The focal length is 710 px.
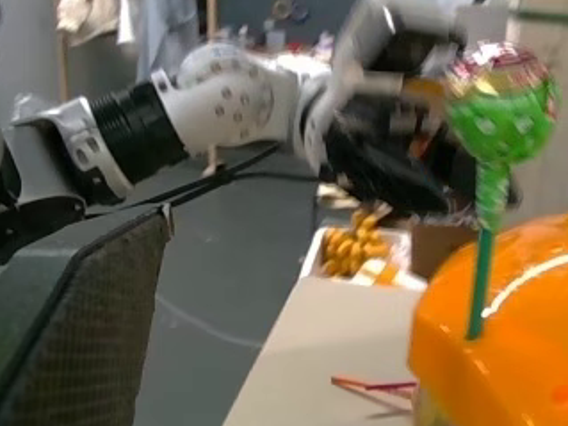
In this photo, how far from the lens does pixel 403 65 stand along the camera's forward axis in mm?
354

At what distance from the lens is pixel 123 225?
0.294ft

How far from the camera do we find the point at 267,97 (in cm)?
41.8

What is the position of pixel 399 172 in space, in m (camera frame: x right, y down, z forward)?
(0.061, -0.022, 0.363)

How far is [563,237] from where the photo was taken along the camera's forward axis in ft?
0.751

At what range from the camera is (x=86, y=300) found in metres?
0.074

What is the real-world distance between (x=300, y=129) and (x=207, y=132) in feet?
0.177

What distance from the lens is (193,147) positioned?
42.3 cm

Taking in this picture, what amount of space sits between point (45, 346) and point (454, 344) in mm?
157

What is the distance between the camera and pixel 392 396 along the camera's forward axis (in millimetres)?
503

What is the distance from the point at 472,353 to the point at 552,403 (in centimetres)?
2.7

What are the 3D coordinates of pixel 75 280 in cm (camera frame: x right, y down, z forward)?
(-2.0, 0.7, 7.2)

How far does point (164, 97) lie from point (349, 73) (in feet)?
0.381

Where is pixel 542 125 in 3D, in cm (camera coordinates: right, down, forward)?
(6.2, -2.1, 16.3)

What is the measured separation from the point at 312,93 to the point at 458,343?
0.766 ft

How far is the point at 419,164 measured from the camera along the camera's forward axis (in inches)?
14.31

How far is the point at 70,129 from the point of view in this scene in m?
0.402
